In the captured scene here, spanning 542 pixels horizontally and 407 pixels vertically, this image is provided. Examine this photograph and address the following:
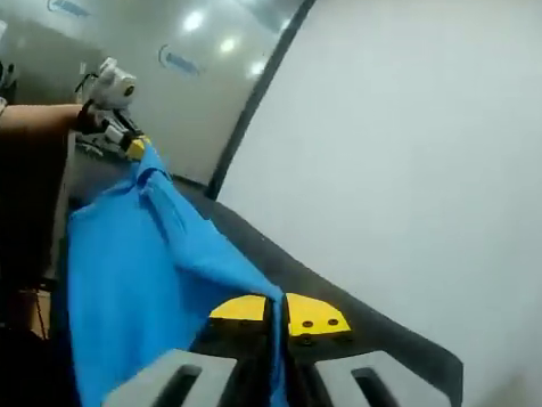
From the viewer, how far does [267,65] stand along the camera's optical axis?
1.164 meters

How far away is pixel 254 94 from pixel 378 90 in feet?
2.253

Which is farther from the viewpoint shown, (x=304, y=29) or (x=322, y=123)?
(x=304, y=29)

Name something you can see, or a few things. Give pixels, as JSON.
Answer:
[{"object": "glass partition", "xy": [156, 35]}, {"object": "bare forearm", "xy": [38, 119]}]

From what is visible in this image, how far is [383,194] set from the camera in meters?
0.651

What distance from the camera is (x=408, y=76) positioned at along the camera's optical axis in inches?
25.21

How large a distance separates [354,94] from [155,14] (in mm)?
930

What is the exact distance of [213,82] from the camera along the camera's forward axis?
40.82 inches

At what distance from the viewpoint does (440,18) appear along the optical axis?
0.545 meters

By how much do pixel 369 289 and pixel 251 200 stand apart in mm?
623

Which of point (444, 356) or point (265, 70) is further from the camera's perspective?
point (265, 70)

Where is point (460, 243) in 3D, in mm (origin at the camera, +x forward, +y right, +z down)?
(464, 475, 114)

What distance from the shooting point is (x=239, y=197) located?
3.643 feet

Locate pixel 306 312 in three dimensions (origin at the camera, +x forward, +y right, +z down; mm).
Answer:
(90, 14, 45)

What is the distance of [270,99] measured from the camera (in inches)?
44.48

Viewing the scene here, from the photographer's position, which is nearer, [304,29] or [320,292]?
[320,292]

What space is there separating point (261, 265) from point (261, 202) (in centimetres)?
42.2

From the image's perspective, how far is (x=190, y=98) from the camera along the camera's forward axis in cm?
100.6
